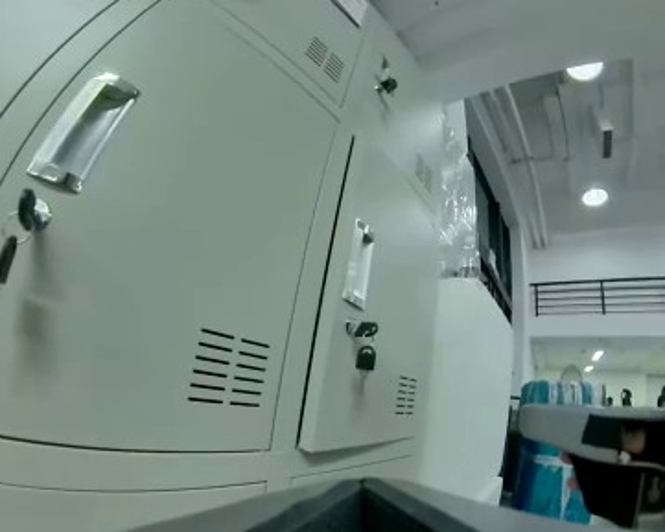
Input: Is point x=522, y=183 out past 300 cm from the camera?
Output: Yes.
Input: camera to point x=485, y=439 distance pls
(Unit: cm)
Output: Approximately 53.8 cm.
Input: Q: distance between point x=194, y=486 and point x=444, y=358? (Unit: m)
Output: Close to 0.465 m.
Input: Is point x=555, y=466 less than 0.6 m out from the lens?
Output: No.
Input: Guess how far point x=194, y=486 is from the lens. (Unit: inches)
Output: Its depth is about 6.4 in.
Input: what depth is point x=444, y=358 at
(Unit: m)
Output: Approximately 0.487 m.
